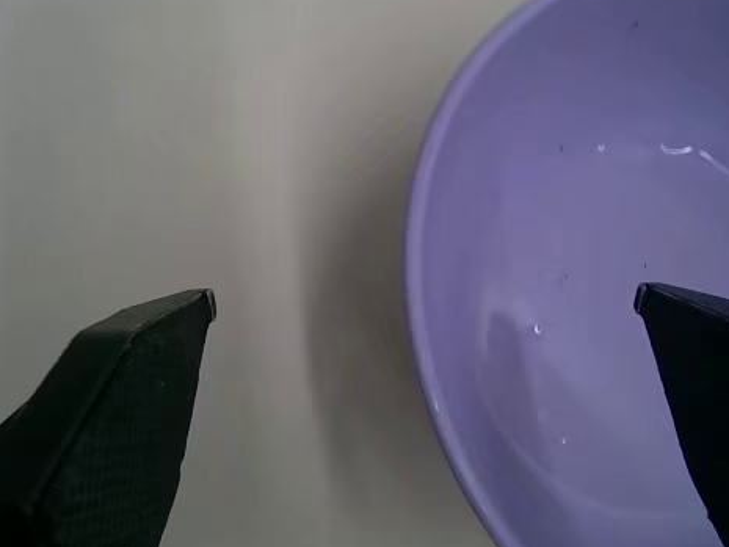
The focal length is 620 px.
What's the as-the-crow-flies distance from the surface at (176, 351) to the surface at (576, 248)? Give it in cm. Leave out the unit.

9.9

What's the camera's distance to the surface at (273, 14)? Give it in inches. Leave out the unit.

6.4

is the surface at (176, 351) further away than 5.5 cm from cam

yep

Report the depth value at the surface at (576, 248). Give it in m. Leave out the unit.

0.148

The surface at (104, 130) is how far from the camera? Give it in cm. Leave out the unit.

15.4

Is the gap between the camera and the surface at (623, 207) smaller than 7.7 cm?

nope

